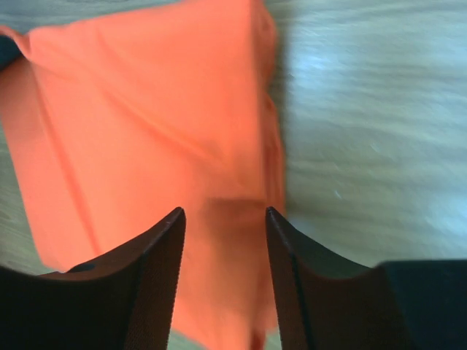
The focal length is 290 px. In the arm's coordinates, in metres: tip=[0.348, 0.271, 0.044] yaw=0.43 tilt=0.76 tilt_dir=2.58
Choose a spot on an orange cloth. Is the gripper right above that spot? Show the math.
Orange cloth: at (139, 113)
Going straight down, the gripper lands at: (232, 208)
Error right in the image ≈ -0.062 m
Error up in the image ≈ 0.050 m
Image right, in the arm's axes = (cos(yaw), sin(yaw)) = (cos(0.43), sin(0.43)) = (0.909, 0.417)
Image up, in the arm's axes = (-sin(yaw), cos(yaw)) = (-0.417, 0.909)
Move = error right × image right + error up × image up = -0.062 × (0.909, 0.417) + 0.050 × (-0.417, 0.909) = (-0.077, 0.020) m
Goal = tip + move = (0.348, 0.271) + (-0.077, 0.020) = (0.271, 0.291) m
Length of the move = √((-0.077)² + 0.020²) = 0.080 m
Lined up (within 0.02 m)? 0.080 ≥ 0.02, so no
